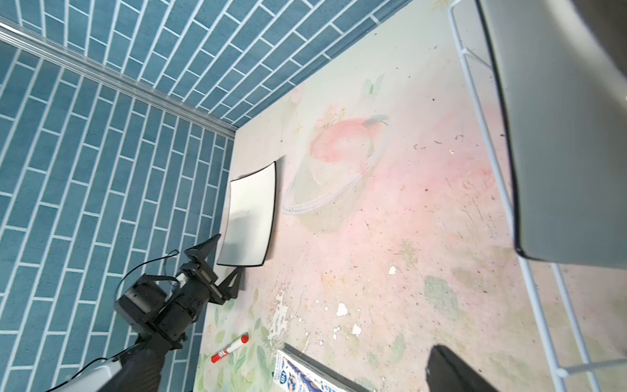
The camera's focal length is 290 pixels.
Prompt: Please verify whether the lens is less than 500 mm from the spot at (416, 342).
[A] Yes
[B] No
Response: [A] Yes

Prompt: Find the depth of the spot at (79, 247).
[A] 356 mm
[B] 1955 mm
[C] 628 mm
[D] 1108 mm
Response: [C] 628 mm

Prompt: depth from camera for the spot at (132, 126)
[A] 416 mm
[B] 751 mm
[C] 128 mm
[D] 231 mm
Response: [B] 751 mm

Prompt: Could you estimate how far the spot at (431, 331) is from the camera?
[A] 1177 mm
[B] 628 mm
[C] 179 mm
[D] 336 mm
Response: [D] 336 mm

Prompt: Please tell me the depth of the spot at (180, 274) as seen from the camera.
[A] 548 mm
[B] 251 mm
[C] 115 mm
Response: [A] 548 mm

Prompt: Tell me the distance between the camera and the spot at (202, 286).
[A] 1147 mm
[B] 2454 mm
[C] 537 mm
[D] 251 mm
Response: [C] 537 mm

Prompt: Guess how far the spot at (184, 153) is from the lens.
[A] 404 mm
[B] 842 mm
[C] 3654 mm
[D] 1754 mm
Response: [B] 842 mm

